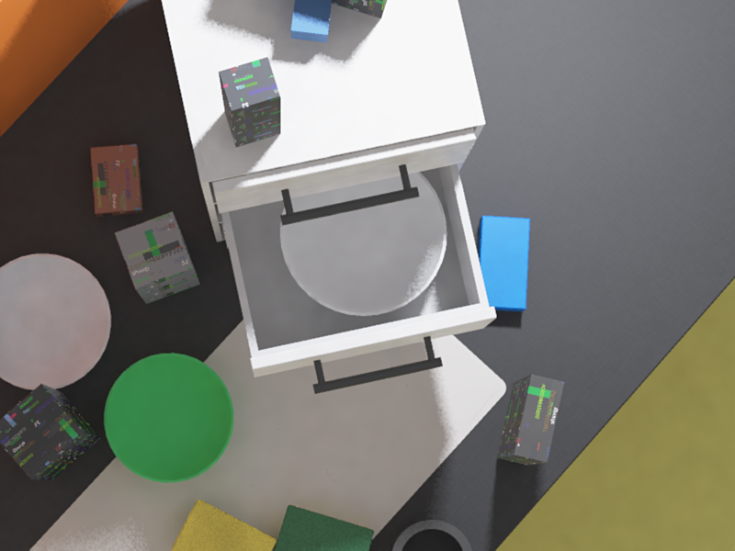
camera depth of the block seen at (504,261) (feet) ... 8.1
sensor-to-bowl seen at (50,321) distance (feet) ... 8.1
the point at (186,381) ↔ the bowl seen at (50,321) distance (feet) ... 0.6
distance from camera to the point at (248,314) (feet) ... 7.2
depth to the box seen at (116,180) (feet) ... 8.1
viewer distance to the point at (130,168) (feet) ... 8.1
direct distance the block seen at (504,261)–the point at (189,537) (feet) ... 1.6
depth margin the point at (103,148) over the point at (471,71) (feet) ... 1.4
